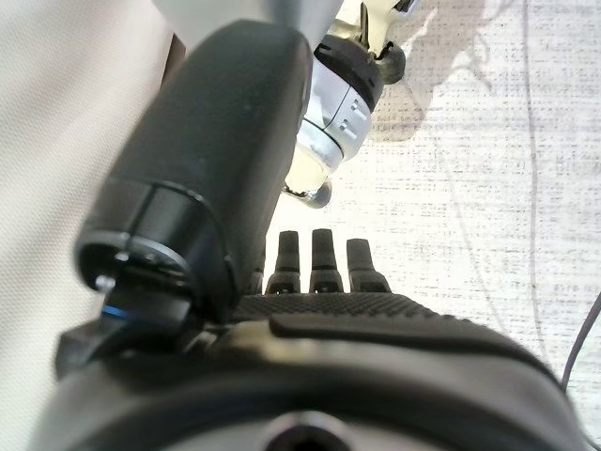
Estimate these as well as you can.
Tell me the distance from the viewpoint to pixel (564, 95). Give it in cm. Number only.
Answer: 50.6
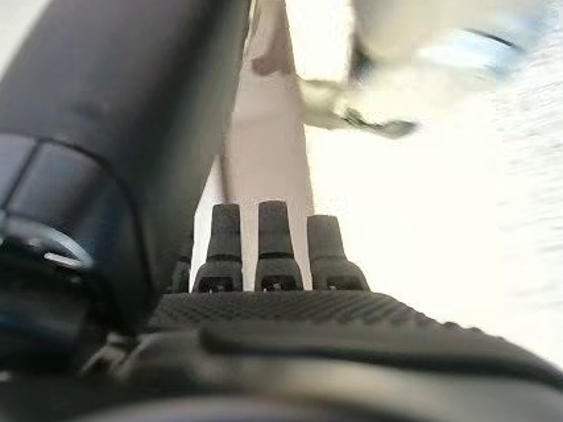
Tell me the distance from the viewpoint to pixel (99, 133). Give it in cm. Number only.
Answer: 5.1
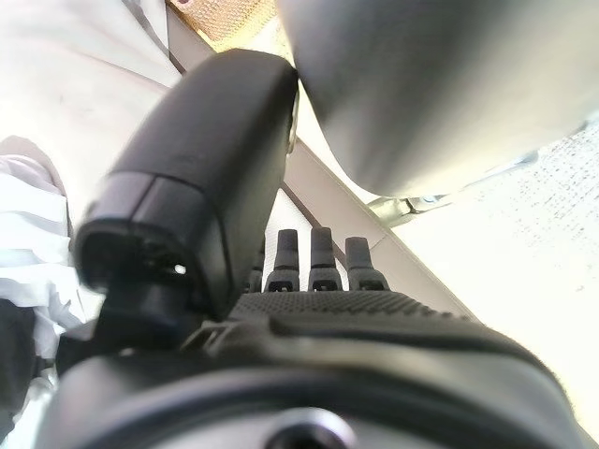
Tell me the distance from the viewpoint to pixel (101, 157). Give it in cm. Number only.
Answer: 36.5
